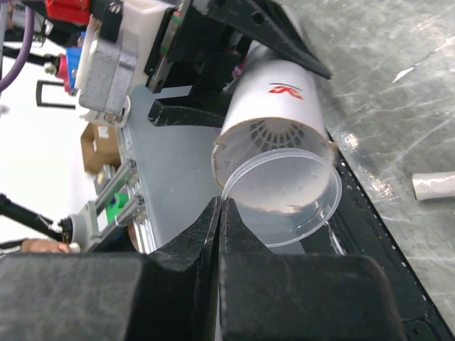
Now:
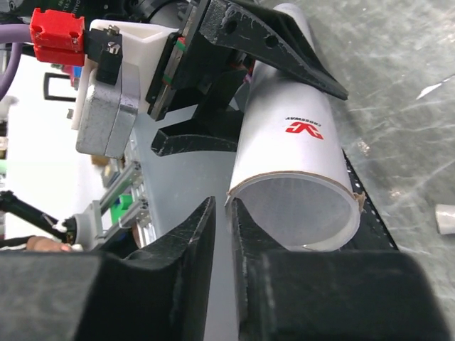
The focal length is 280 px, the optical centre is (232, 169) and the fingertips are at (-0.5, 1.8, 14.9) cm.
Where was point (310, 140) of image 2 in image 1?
[291, 98]
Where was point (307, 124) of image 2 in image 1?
[289, 88]
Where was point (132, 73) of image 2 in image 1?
[132, 39]
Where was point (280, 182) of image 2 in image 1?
[261, 131]
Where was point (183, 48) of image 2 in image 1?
[179, 21]
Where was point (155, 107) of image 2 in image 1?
[152, 80]
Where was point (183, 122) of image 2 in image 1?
[178, 97]
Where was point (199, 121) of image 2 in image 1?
[193, 98]
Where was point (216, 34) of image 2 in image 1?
[207, 5]
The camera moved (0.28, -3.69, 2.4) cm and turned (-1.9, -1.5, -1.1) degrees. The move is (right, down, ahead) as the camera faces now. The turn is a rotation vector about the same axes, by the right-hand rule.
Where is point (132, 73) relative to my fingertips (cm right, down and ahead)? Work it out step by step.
Same point in image 1: (132, 39)
Lens distortion: small
With the camera's turn undone = (132, 39) rotated by (1.9, 1.5, 1.1) degrees = (141, 27)
Parallax in y = 27 - 73 = -46 px
Pixels from centre = 27 - 169 = -142 px
Depth = (focal length · move down - pixels from centre · move ahead) / parallax = (280 · (-3.69) - (-142) · 2.4) / (-46) = (-1033.2 - (-340.8)) / (-46) = -692.4 / (-46) = 15.1 cm
Right of the camera = (x - centre x) · depth / focal length = (132 - 232) · 15.1 / 280 = -5.4 cm
Down from the camera = (y - centre y) · depth / focal length = (73 - 169) · 15.1 / 280 = -5.2 cm
Offset = (right, down, depth) - fingertips = (-5.4, -5.2, 15.1) - (-0.5, 1.8, 14.9) = (-4.9, -7.0, 0.2) cm
Between the fingers? no
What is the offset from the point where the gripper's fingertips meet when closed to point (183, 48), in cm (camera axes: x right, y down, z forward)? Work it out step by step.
Same point in image 1: (179, 21)
Lens distortion: small
With the camera's turn undone = (179, 21) rotated by (1.9, 1.5, 1.1) degrees = (189, 9)
Parallax in y = 9 - 48 = -39 px
Pixels from centre = 9 - 169 = -160 px
Depth = (focal length · move down - pixels from centre · move ahead) / parallax = (280 · (-3.69) - (-160) · 2.4) / (-39) = (-1033.2 - (-384)) / (-39) = -649.2 / (-39) = 16.6 cm
Right of the camera = (x - centre x) · depth / focal length = (183 - 232) · 16.6 / 280 = -2.9 cm
Down from the camera = (y - centre y) · depth / focal length = (48 - 169) · 16.6 / 280 = -7.2 cm
Offset = (right, down, depth) - fingertips = (-2.9, -7.2, 16.6) - (-0.5, 1.8, 14.9) = (-2.4, -9.0, 1.7) cm
Between the fingers? no
